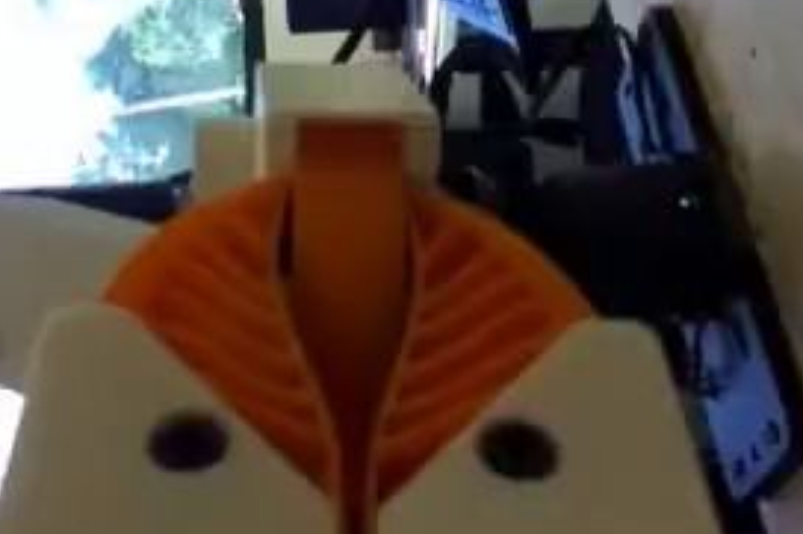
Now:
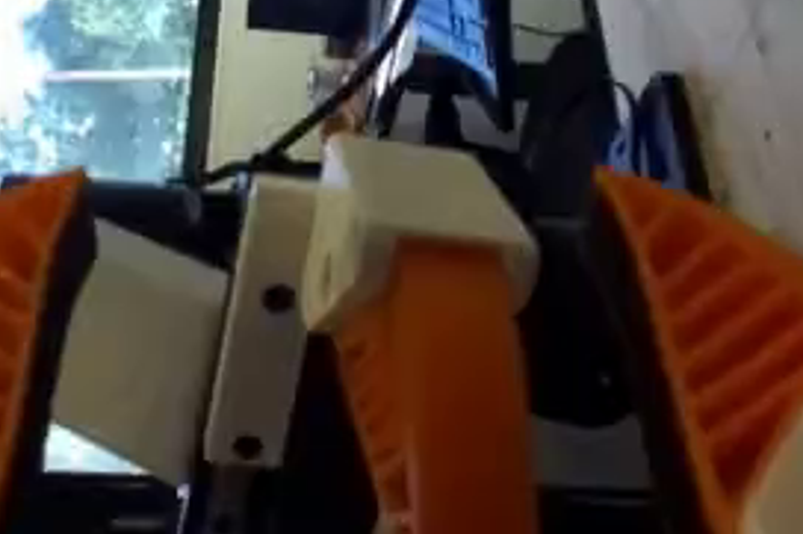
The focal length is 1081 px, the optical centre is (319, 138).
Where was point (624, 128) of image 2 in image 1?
[628, 69]
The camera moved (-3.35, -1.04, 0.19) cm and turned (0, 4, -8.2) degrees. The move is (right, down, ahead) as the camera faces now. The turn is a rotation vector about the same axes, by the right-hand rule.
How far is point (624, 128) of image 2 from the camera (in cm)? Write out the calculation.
Same point in image 1: (628, 69)
Lens distortion: small
Without the rotation = (628, 69) rotated by (0, -4, 8.2) degrees = (555, 109)
Shift in x = 555 - 624 = -69 px
Pixels from centre = 555 - 319 = 236 px
Depth = (focal length · move right - pixels from centre · move ahead) / shift = (1081 · (-3.35) - 236 · 0.19) / (-69) = (-3621.35 - 44.84) / (-69) = -3666.19 / (-69) = 53.1 cm
